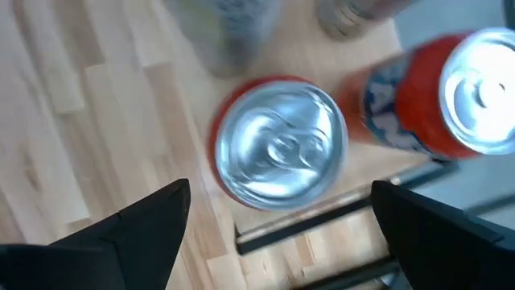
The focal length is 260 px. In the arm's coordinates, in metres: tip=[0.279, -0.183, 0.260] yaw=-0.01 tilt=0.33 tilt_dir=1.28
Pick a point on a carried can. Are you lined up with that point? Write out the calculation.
Carried can: pixel (426, 103)
Where the gripper would land: (251, 149)
Offset right in the image ≈ 0.068 m
Offset up in the image ≈ 0.038 m
Image right, in the arm's axes = (cos(yaw), sin(yaw)) = (cos(-0.01), sin(-0.01)) = (1.000, -0.010)
Image up, in the arm's axes = (-sin(yaw), cos(yaw)) = (0.010, 1.000)
Move = offset right · image right + offset up · image up = 0.068 · (1.000, -0.010) + 0.038 · (0.010, 1.000) = (0.068, 0.037) m
New position = tip + move = (0.279, -0.183) + (0.068, 0.037) = (0.347, -0.146) m
Distance to move = √(0.068² + 0.037²) = 0.077 m
Lined up (within 0.02 m)? 0.077 ≥ 0.02, so no
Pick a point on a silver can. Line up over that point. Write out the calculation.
Silver can: pixel (226, 25)
Where the gripper would land: (251, 149)
Offset right in the image ≈ -0.025 m
Offset up in the image ≈ 0.064 m
Image right, in the arm's axes = (cos(yaw), sin(yaw)) = (cos(-0.01), sin(-0.01)) = (1.000, -0.010)
Image up, in the arm's axes = (-sin(yaw), cos(yaw)) = (0.010, 1.000)
Move = offset right · image right + offset up · image up = -0.025 · (1.000, -0.010) + 0.064 · (0.010, 1.000) = (-0.024, 0.064) m
New position = tip + move = (0.279, -0.183) + (-0.024, 0.064) = (0.255, -0.119) m
Distance to move = √((-0.024)² + 0.064²) = 0.068 m
Lined up already (within 0.02 m)? 0.068 ≥ 0.02, so no
